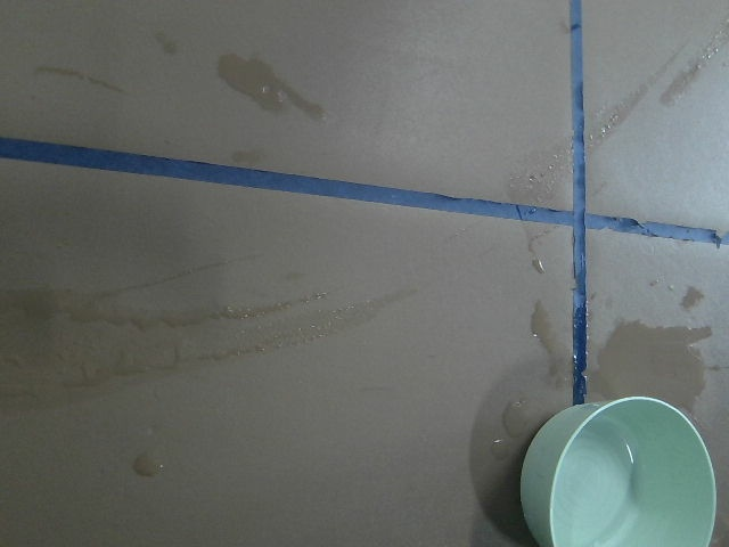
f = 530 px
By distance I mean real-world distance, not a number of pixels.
Q: Can you estimate how far point x=455, y=459 is from point x=441, y=529?
A: 0.040 meters
Q: Compare point x=8, y=243 with point x=359, y=284: which one is closer to the camera?
A: point x=8, y=243
Q: Camera-to-point x=682, y=87 range?
A: 0.397 meters
Q: Quick one: depth of point x=519, y=92?
A: 0.348 meters
Q: Is point x=677, y=113 more remote from the camera than point x=455, y=459?
A: yes
Q: Depth reading at point x=441, y=529?
A: 0.307 meters
